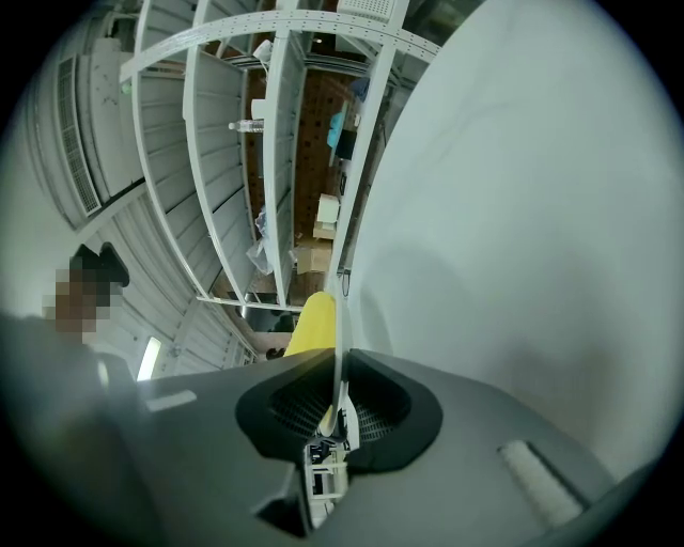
(1) the depth at the surface at (x=233, y=173)? Reply in plain English.
Solution: It's about 36.6 in away.
(2) the depth at the surface at (x=466, y=236)? Reply in plain English.
Solution: It's about 2.6 in away.
(3) the depth at the surface at (x=390, y=156)? Reply in plain English.
Solution: It's about 6.1 in away.
(4) the depth at the surface at (x=264, y=313)? Reply in plain English.
Solution: It's about 78.0 in away.
